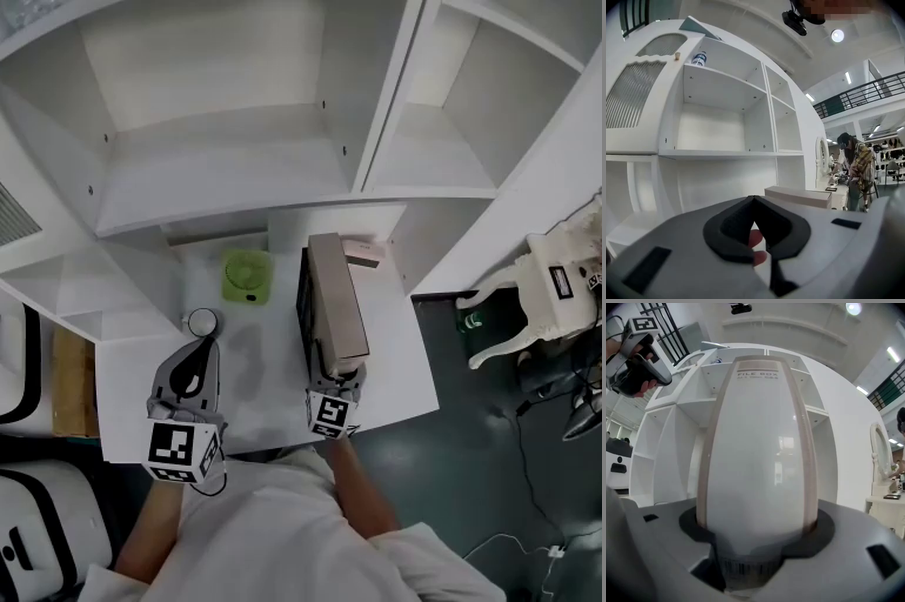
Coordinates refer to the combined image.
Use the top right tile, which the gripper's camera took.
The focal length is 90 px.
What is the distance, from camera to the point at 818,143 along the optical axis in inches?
50.74

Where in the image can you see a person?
(854,166)

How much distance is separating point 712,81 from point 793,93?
47.24 inches

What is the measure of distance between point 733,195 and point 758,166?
25.1 centimetres

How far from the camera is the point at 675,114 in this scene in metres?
0.250

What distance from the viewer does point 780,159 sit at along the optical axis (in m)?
0.685

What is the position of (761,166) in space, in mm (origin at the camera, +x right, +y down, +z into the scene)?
(44, 120, 625)

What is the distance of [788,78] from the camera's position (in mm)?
1212

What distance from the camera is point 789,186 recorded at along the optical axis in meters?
0.612

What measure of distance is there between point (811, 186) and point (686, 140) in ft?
4.667

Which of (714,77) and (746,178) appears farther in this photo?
(746,178)

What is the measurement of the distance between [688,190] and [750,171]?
0.379 meters

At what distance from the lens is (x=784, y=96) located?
2.109 ft

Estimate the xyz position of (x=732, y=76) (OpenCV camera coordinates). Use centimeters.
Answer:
(-9.1, -29.6, 29.1)

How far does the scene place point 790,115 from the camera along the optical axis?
0.603m

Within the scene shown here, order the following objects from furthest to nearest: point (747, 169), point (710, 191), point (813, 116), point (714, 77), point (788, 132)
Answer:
1. point (813, 116)
2. point (788, 132)
3. point (747, 169)
4. point (710, 191)
5. point (714, 77)

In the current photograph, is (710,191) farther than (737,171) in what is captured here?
No

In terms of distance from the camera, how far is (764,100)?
0.413m

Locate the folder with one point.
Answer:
(797, 196)

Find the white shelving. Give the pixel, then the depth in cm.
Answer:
(722, 116), 49.3 cm
